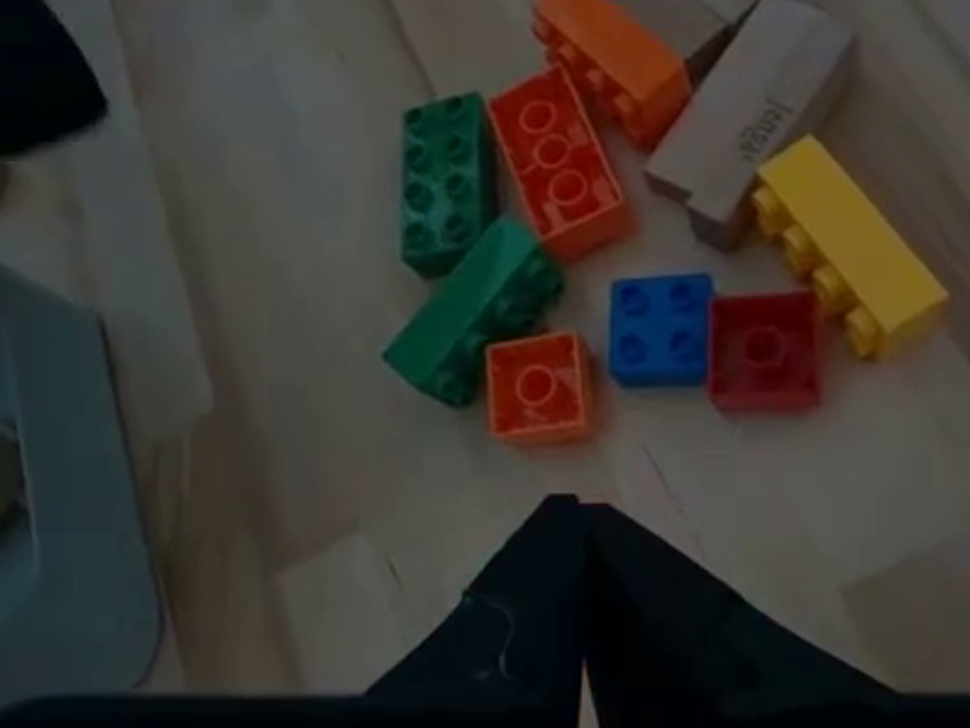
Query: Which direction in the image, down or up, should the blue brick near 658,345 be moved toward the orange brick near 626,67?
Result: up
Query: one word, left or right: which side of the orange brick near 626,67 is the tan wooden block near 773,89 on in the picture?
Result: right
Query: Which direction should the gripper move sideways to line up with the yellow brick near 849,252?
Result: right
